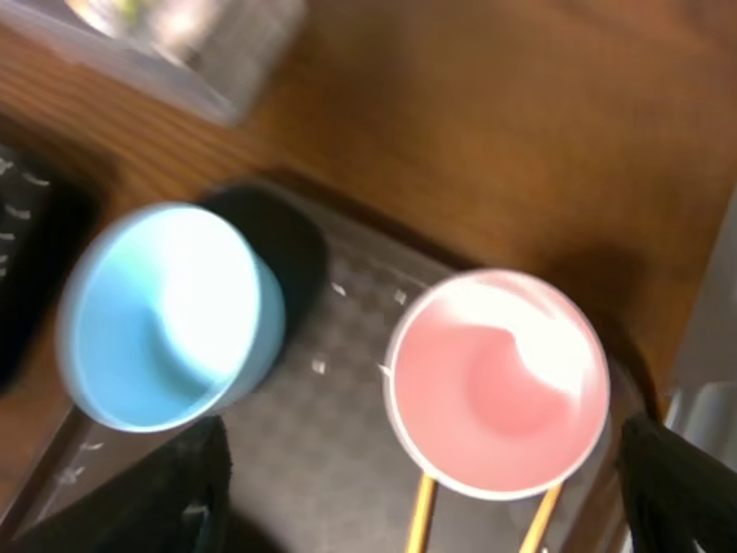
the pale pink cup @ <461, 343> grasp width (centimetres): 7.6
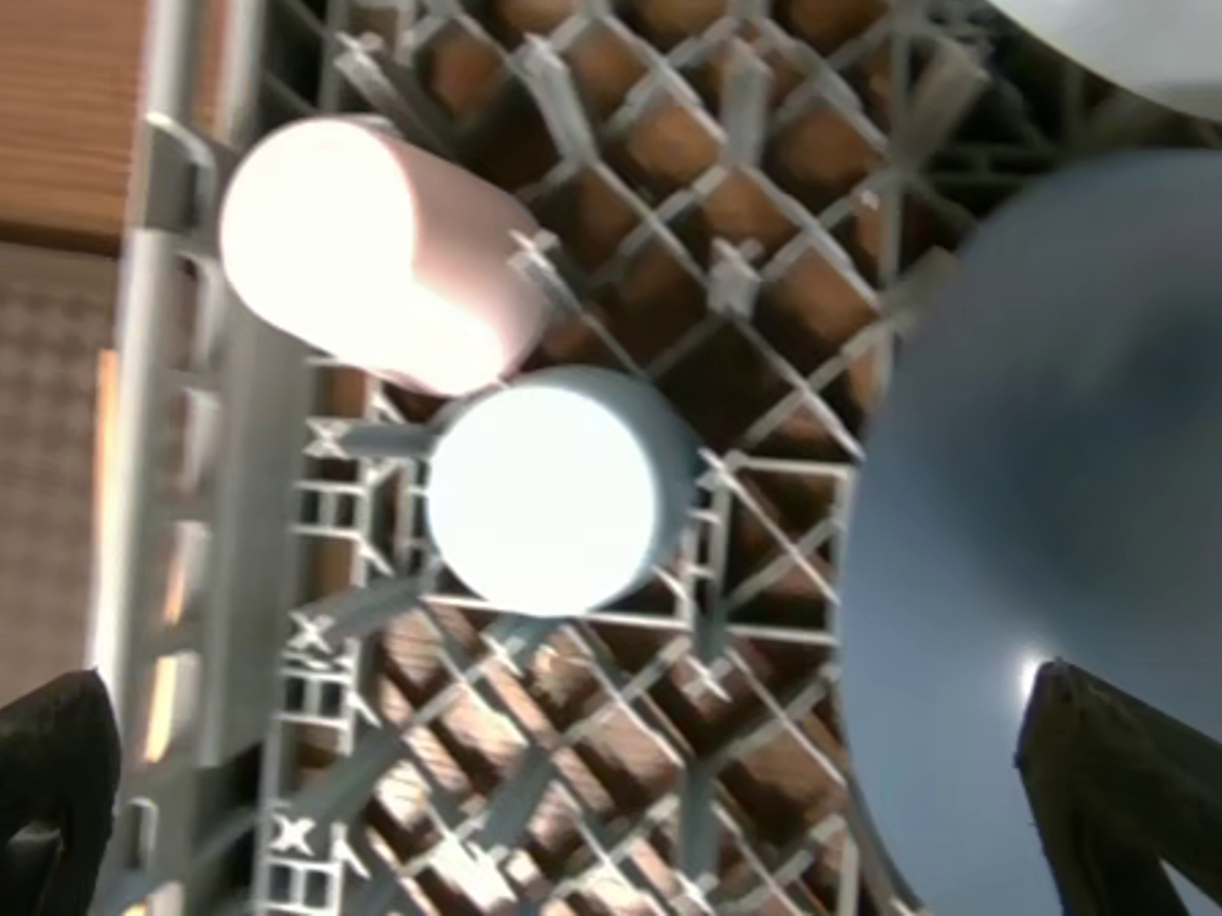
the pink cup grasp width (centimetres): 6.0
